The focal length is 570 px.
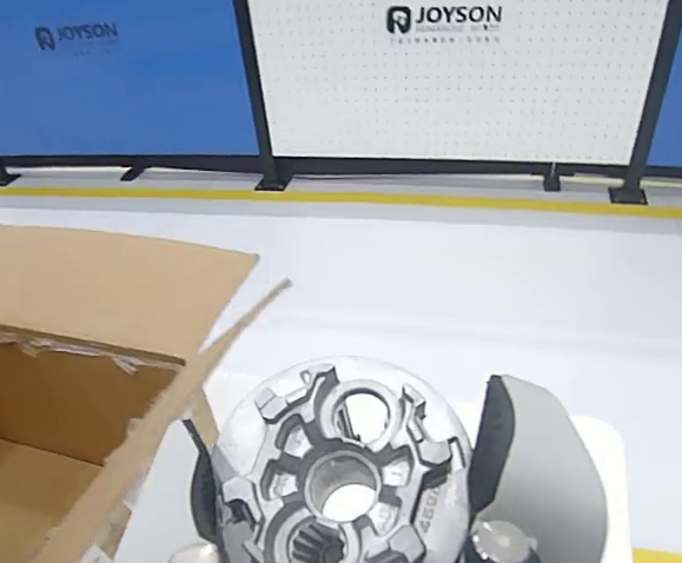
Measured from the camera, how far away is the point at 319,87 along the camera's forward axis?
2444 millimetres

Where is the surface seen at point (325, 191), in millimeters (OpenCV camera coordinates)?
(-69, -351, 2508)

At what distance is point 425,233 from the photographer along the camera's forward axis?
2.13 meters

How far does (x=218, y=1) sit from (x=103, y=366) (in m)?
2.20

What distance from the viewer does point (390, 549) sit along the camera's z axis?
0.362 ft

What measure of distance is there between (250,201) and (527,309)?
1.29m

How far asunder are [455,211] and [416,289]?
55.1 centimetres

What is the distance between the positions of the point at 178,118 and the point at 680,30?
1942 millimetres

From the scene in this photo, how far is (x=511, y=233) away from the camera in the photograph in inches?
82.01

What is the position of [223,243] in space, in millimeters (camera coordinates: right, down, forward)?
(-445, -120, 2218)

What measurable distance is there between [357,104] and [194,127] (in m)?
0.72

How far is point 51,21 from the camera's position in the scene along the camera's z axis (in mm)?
2527

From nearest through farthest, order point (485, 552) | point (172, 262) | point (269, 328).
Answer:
point (485, 552)
point (172, 262)
point (269, 328)

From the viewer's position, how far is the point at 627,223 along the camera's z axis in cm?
207.1

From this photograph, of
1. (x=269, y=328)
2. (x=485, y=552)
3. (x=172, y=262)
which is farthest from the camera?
(x=269, y=328)

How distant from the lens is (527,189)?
2.37m

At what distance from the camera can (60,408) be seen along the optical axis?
1.606ft

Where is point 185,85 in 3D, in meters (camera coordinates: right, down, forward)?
(-0.642, -0.780, 2.539)

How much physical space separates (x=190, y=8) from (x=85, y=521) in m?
2.41

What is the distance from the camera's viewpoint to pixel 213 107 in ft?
8.40

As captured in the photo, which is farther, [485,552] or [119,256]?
[119,256]

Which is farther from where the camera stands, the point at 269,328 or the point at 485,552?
the point at 269,328
